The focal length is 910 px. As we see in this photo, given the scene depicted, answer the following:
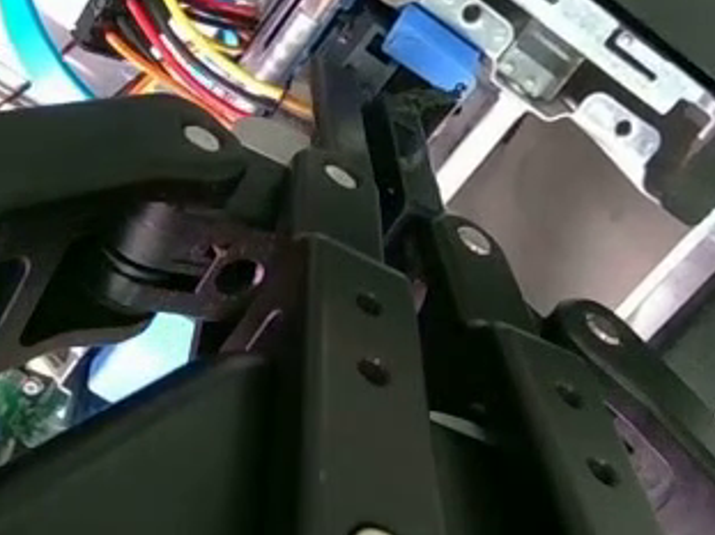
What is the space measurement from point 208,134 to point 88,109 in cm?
1.6

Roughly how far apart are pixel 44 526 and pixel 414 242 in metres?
0.077

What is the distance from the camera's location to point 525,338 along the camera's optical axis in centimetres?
10.6

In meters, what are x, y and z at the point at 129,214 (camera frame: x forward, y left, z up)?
(0.103, 0.026, 0.006)

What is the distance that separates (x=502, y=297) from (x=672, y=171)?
0.063 metres

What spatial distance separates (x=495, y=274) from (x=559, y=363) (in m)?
0.023

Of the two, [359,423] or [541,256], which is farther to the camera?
[541,256]

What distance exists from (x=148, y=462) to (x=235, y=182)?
0.047 m

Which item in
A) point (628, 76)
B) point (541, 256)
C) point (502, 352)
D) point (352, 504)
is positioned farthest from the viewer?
point (541, 256)

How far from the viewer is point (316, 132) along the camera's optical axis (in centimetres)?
14.0

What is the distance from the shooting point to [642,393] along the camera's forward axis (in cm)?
11.3

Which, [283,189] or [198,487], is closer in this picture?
[198,487]

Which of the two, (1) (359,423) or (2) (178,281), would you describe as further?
(2) (178,281)

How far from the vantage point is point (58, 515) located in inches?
2.52

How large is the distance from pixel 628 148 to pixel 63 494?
0.131 metres

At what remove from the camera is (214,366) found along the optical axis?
86mm

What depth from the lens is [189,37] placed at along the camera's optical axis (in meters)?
0.156

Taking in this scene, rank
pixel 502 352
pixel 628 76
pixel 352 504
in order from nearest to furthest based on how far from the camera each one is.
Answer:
pixel 352 504, pixel 502 352, pixel 628 76

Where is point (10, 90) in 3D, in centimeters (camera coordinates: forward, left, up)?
(31.5, 12.5, 6.4)

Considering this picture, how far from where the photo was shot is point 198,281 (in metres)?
0.114

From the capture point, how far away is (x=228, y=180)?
0.355 ft

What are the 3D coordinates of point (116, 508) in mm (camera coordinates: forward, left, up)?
(67, 18, -18)

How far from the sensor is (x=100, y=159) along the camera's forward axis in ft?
0.314
